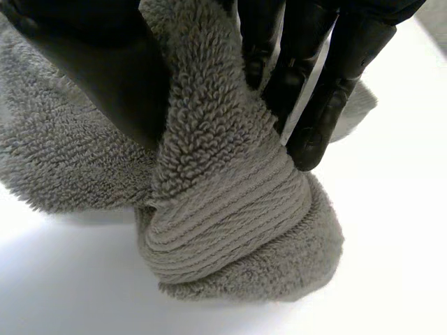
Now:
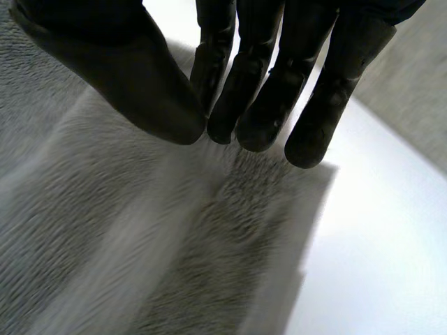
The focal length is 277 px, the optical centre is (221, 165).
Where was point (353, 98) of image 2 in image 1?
[435, 45]
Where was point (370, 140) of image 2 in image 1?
[442, 91]
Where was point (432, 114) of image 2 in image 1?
out of view
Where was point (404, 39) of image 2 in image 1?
out of view
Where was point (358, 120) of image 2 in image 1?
[435, 69]
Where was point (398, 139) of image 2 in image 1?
out of view
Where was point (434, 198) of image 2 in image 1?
out of view
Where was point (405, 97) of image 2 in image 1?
out of view
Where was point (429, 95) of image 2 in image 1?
out of view
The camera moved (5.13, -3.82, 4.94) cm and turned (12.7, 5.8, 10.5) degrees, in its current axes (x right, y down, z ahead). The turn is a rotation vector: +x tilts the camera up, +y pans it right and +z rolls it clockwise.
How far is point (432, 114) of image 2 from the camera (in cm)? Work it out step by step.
In image 1: out of view, so can't triangulate
Estimated depth ≈ 52.4 cm
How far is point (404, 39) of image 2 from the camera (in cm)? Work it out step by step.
In image 1: out of view, so can't triangulate
Estimated depth ≈ 53.3 cm
